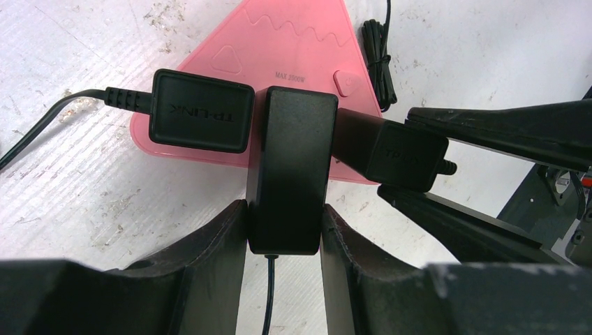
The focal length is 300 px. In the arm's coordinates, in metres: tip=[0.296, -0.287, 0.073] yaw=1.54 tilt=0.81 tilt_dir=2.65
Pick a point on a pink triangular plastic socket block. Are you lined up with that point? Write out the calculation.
Pink triangular plastic socket block: pixel (282, 43)
Spot straight below the gripper: (284, 205)
Offset right in the picture ≈ 0.007 m
Offset up in the picture ≈ 0.080 m
Picture right, in the arm's axes = (cos(yaw), sin(yaw)) = (cos(1.54), sin(1.54)) = (0.031, 1.000)
Picture up, in the arm's axes = (-sin(yaw), cos(yaw)) = (-1.000, 0.031)
Move = offset right × picture right + offset up × picture up = 0.007 × (0.031, 1.000) + 0.080 × (-1.000, 0.031) = (-0.080, 0.009) m
Target = tip + move = (0.296, -0.287) + (-0.080, 0.009) = (0.216, -0.278) m
Distance to move = √((-0.080)² + 0.009²) = 0.081 m
Lined up (within 0.02 m)? 0.081 ≥ 0.02, so no
